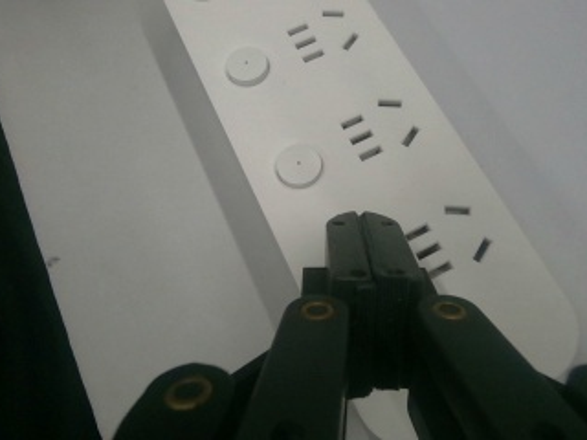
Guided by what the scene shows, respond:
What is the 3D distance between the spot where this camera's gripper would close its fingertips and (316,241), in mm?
11

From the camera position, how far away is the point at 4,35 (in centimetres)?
19.4

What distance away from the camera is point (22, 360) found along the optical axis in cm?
17.4

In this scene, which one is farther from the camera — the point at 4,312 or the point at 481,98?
the point at 4,312

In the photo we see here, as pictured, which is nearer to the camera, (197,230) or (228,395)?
(228,395)

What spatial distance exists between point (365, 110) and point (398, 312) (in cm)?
7.9

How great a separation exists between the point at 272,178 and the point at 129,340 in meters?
0.08

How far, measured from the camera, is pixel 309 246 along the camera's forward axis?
11.9 centimetres

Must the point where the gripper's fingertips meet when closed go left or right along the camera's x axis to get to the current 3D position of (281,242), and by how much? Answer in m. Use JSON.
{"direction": "left", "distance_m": 0.019}

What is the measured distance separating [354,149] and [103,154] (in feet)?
0.35

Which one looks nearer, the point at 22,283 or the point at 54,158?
the point at 54,158

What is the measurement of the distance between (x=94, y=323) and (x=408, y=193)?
0.396 ft

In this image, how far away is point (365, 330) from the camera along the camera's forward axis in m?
0.07

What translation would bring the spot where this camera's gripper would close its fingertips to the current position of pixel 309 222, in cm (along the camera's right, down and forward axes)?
(-1.1, -0.6, 0.9)

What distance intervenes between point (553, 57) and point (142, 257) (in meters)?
0.19

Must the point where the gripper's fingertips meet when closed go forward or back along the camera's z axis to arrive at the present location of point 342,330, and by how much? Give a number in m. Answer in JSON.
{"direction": "back", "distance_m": 0.048}

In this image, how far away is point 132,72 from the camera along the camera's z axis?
7.16 inches

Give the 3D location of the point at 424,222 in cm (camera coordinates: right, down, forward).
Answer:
(3.9, 0.1, 11.7)

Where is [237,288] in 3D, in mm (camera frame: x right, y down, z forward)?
(-20, 25, 149)

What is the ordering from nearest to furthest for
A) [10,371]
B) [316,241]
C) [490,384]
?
1. [490,384]
2. [316,241]
3. [10,371]

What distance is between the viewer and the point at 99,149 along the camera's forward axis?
171 millimetres

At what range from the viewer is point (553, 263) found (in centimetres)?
14.1

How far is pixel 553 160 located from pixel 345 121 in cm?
9.0

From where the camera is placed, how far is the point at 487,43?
172mm

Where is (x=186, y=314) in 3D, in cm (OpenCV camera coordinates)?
(-3.9, 3.4, 14.8)

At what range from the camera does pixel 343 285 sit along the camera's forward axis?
73 millimetres

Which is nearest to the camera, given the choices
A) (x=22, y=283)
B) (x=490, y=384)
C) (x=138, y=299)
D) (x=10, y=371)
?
(x=490, y=384)
